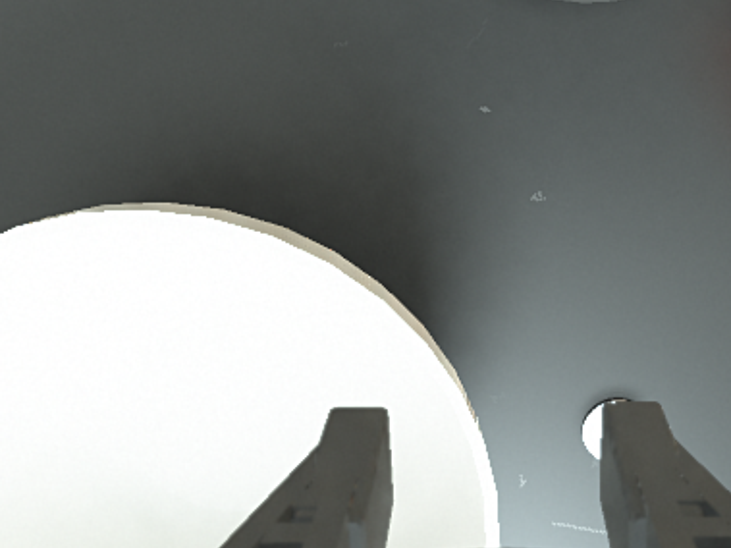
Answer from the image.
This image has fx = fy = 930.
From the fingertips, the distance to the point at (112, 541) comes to 19.0 cm.
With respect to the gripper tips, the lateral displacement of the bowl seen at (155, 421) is 9.6 cm to the left.
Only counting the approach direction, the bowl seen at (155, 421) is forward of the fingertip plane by 12.7 cm.
